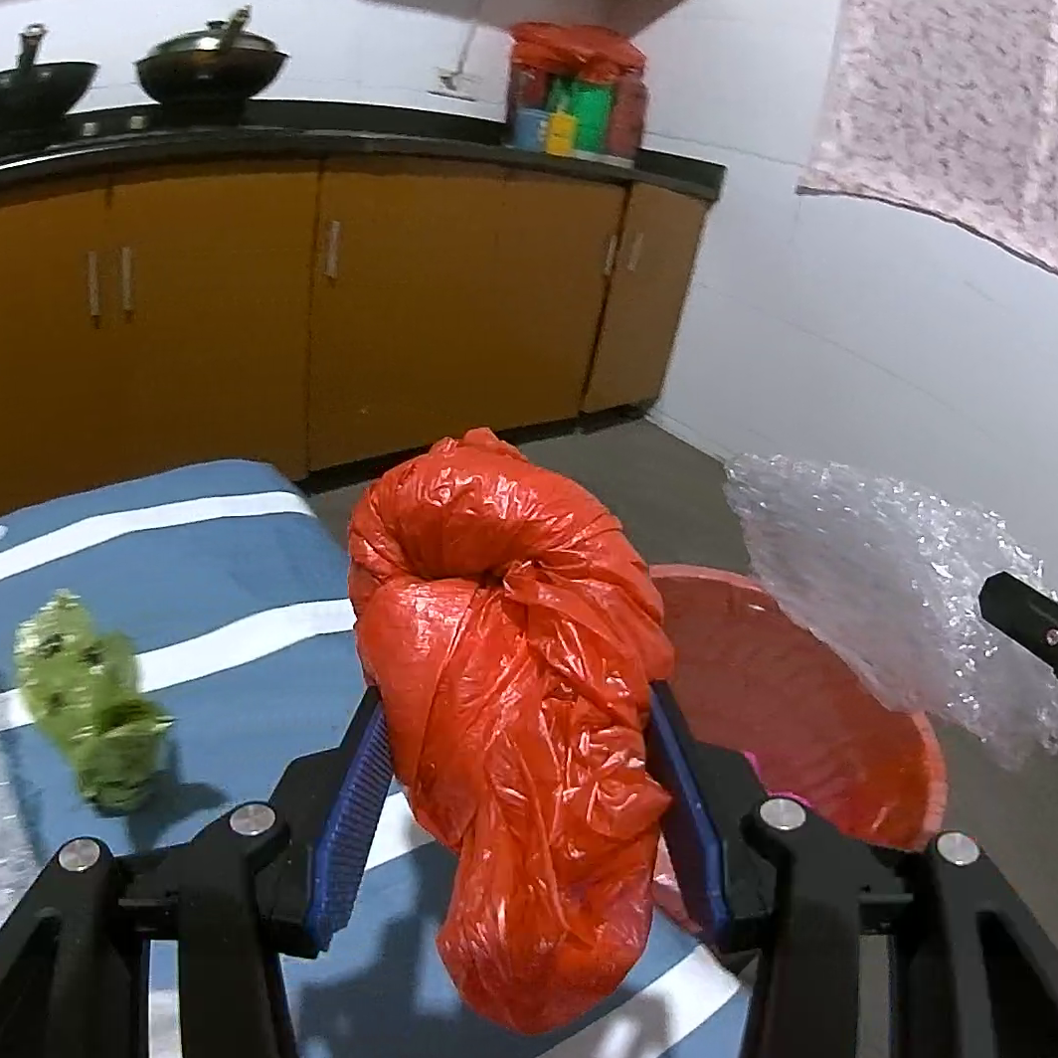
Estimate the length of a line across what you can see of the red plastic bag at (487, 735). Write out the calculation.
Real size ≈ 4.6 cm
Opposite edges: (394, 761), (648, 693)
Size in pixels = √((648 - 394)² + (761 - 693)²) = 263 px
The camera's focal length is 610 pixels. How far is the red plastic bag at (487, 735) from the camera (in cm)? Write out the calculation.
Distance from the camera = focal length × real size / size in pixels = 610 × 4.6 / 263 = 10.7 cm
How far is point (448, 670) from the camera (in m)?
0.103
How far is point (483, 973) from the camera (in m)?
0.080
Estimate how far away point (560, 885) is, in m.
0.086
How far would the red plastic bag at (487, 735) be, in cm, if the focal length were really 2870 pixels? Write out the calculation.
Distance from the camera = focal length × real size / size in pixels = 2870 × 4.6 / 263 = 50.2 cm
